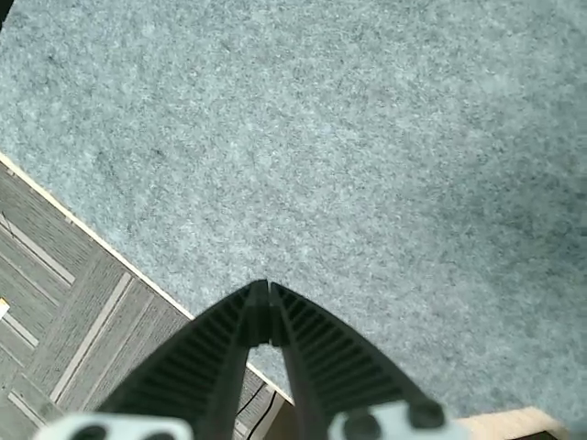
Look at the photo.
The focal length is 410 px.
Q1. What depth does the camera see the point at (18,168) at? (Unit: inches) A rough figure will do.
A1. ~12 in

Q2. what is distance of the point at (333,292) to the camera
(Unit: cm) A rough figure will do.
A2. ~26 cm

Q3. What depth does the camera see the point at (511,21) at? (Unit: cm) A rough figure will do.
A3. ~22 cm

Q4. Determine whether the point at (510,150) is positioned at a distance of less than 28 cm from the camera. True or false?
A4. True

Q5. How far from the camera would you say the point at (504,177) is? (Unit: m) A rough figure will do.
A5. ~0.23 m

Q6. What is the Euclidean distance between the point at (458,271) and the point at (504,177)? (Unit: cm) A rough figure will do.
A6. ~6 cm

